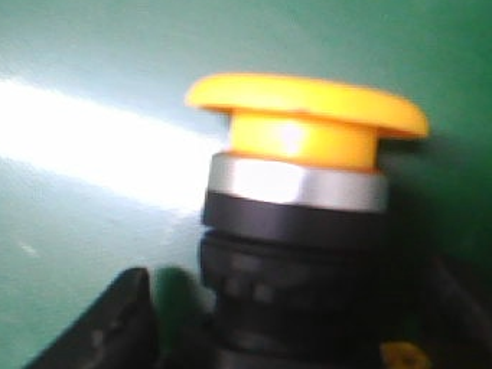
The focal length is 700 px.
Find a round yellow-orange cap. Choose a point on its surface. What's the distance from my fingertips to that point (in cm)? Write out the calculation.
Where the fingertips would meet: pixel (296, 317), depth ~ 11.7 cm
Round yellow-orange cap: pixel (302, 120), depth ~ 9.5 cm
Forward = object depth - fingertip depth = 9.5 - 11.7 = -2.2 cm
Right of the fingertips ~ 0.1 cm
Down from the fingertips ~ -3.3 cm
Distance = sqrt(forward**2 + right**2 + down**2) = sqrt((-2.2)**2 + 0.1**2 + (-3.3)**2) = 4.0 cm
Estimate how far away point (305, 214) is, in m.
0.09
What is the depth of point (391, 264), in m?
0.12
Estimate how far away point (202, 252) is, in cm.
9.8
